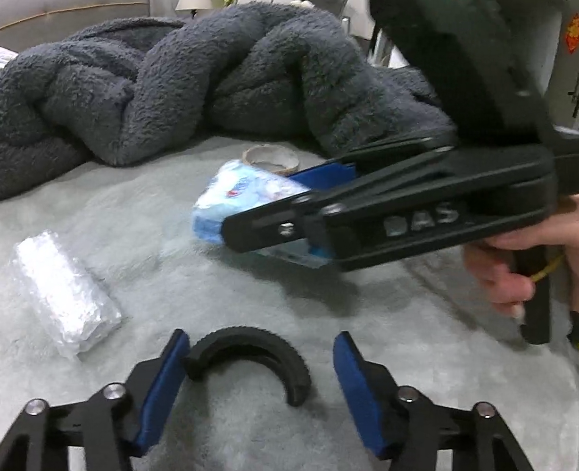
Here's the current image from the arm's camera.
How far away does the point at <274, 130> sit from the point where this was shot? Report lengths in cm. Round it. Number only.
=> 30
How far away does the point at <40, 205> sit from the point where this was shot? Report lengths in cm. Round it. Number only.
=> 17
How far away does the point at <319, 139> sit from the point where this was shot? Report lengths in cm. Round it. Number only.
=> 30
